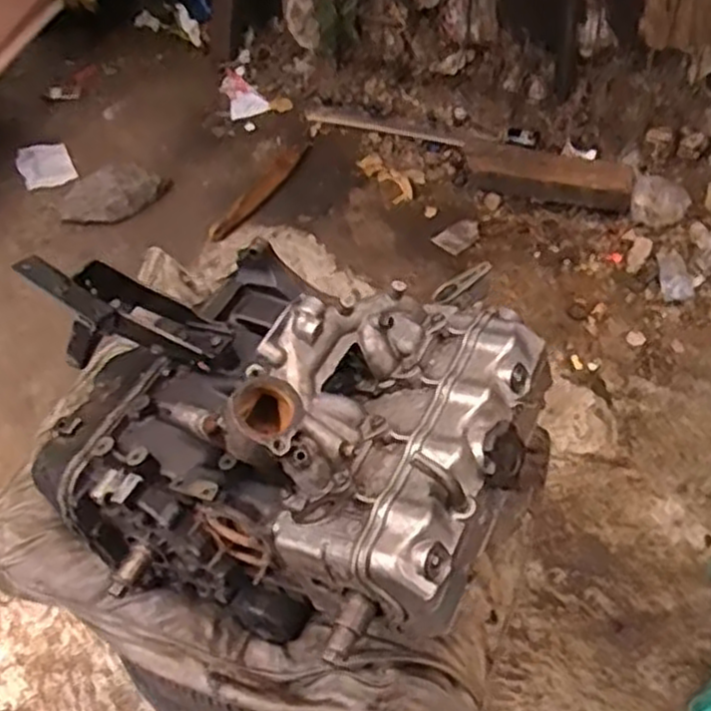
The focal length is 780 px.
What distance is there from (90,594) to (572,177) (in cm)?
147.7

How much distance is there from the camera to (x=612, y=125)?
199.5 cm

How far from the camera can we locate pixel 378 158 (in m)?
2.093

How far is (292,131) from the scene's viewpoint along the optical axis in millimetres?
2141

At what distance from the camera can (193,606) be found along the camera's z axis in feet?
2.933

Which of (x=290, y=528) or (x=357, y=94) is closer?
(x=290, y=528)

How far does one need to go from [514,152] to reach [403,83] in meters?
0.398

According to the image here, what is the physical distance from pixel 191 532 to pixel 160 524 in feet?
0.104

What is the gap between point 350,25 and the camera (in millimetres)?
2155

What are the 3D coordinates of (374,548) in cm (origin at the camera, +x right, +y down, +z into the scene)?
(1.7, 16.4, 67.1)

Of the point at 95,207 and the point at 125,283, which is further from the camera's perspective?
the point at 95,207

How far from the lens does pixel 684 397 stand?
5.470 ft

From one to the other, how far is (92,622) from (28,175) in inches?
60.00

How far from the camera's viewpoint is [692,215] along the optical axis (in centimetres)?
184.9

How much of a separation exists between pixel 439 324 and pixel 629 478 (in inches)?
37.40

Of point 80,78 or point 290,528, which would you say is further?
point 80,78

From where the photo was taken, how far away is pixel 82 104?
2.285 metres

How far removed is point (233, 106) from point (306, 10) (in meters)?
0.345

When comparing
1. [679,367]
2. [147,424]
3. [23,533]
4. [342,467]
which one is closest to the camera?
[342,467]

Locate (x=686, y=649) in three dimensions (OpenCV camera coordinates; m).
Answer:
(0.590, 0.523, 1.391)

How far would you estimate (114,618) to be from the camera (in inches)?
35.61

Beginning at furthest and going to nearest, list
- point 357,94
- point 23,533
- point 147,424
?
1. point 357,94
2. point 23,533
3. point 147,424

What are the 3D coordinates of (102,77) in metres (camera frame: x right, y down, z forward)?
(-0.759, -0.837, 2.347)
